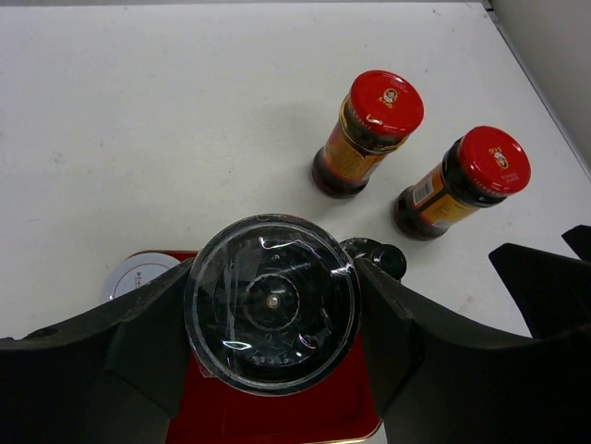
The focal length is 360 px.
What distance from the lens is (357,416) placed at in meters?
0.326

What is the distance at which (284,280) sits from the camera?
4.94 inches

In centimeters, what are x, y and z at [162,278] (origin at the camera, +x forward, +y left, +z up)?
(11.7, 4.1, -1.7)

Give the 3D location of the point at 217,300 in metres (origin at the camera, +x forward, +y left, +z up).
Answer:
(0.122, 0.024, -0.025)

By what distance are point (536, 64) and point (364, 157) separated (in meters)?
0.505

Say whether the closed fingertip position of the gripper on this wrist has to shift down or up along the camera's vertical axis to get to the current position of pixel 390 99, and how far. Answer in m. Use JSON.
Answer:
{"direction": "up", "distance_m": 0.123}

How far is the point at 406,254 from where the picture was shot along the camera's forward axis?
15.93 inches

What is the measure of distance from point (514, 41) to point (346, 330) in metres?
0.742

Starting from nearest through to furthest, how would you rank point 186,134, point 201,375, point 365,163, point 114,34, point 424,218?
point 201,375 → point 365,163 → point 424,218 → point 186,134 → point 114,34

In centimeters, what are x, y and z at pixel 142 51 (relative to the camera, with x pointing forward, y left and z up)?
(42.6, 17.4, 21.0)

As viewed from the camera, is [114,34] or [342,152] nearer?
[342,152]

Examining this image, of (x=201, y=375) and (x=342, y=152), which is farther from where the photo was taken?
(x=342, y=152)

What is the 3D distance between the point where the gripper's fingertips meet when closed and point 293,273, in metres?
0.024

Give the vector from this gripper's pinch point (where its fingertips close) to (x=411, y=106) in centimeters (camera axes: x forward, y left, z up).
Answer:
(15.2, -10.8, 11.8)

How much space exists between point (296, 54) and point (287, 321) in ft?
1.453

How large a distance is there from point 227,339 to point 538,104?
642 mm

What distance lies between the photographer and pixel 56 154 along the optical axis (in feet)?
1.176

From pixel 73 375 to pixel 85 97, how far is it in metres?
0.409

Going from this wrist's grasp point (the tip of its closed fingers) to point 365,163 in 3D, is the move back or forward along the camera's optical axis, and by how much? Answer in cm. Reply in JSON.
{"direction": "forward", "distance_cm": 18.8}

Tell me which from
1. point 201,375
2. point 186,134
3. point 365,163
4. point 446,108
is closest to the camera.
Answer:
point 201,375

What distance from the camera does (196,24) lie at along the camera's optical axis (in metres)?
0.459

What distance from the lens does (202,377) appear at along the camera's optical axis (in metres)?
0.314

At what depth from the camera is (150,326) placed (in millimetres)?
95

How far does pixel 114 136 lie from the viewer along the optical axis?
379 mm

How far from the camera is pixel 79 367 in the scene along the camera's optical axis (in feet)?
0.210

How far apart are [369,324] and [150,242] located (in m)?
0.280
